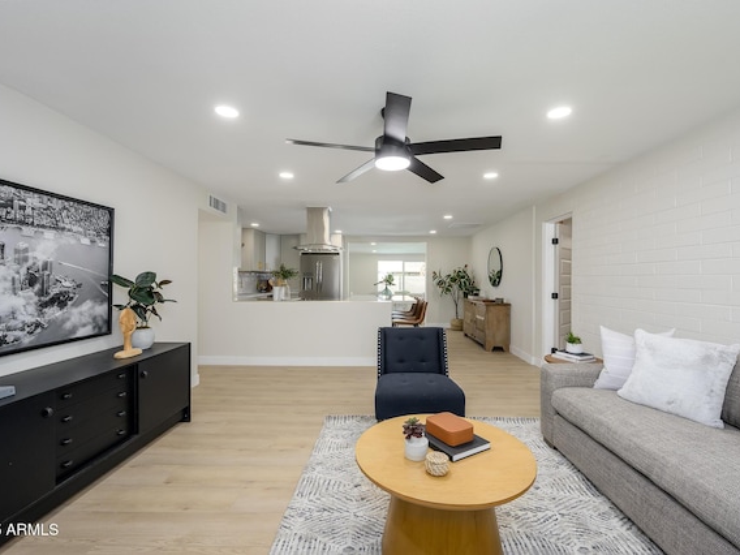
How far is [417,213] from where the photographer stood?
586 cm

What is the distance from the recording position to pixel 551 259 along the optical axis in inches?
187

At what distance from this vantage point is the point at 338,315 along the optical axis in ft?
17.2

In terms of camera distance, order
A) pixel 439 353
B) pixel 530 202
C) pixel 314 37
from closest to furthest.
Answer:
pixel 314 37 → pixel 439 353 → pixel 530 202

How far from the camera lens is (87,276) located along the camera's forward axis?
2.66 meters

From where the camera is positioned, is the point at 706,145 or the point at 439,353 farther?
the point at 439,353

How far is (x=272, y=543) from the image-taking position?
1720 mm

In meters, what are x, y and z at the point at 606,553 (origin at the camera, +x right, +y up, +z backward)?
(1.15, -1.33, -1.62)

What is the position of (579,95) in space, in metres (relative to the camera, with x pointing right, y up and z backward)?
(1.29, 1.12, -2.07)

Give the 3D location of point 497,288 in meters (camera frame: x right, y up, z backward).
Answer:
(2.58, -0.22, -6.86)

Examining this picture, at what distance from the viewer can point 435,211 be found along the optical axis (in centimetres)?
573

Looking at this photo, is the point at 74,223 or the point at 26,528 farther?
the point at 74,223

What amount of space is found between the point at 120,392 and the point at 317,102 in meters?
2.43

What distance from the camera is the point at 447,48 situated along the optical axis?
1.67 metres

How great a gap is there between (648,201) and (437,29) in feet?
8.50

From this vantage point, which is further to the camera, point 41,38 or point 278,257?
point 278,257

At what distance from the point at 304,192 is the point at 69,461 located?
11.3ft

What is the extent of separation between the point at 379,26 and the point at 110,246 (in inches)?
105

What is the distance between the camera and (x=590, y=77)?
1.89 meters

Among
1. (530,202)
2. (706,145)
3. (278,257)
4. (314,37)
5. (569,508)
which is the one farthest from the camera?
(278,257)

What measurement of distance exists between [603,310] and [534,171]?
1.63 meters

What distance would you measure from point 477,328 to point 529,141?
4583mm

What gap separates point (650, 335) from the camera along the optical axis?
2260 mm
